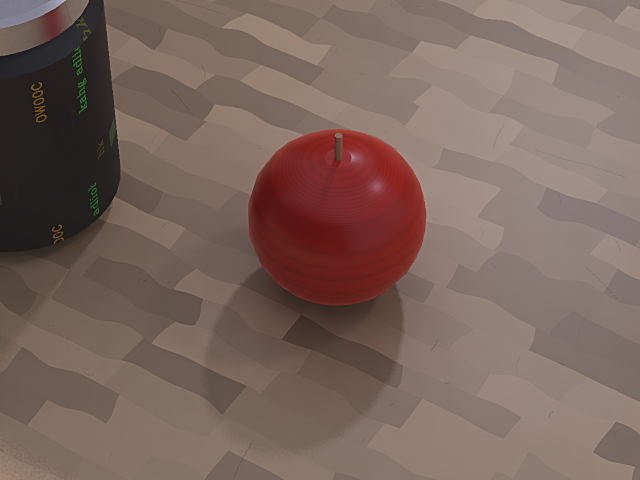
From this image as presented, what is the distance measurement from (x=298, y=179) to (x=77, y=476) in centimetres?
11.9

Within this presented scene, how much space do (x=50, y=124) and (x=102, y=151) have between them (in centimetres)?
3.5

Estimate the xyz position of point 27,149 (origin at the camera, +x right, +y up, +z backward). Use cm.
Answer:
(-9.7, 3.0, -59.2)

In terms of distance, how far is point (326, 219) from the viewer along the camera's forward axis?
1.895 feet

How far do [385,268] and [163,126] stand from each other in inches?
5.21

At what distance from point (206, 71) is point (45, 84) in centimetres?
13.3

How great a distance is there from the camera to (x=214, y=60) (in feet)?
2.31

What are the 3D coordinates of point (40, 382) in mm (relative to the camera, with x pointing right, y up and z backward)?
(-93, -47, -592)

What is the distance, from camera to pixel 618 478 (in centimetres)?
56.8

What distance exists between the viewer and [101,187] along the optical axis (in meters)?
0.63

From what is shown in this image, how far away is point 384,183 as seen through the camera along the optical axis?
1.917ft

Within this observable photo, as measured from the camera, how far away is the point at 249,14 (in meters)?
0.72

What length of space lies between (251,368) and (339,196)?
0.07 m

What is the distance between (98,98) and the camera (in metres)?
0.60

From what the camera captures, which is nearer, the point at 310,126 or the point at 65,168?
the point at 65,168

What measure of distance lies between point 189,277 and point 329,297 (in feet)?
0.19

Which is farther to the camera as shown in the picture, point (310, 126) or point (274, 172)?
point (310, 126)

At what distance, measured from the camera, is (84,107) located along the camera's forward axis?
0.60 m

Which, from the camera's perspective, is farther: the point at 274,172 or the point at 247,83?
the point at 247,83

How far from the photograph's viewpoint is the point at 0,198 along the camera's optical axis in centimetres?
60.5

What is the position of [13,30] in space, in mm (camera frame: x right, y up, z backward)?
(-96, 66, -559)
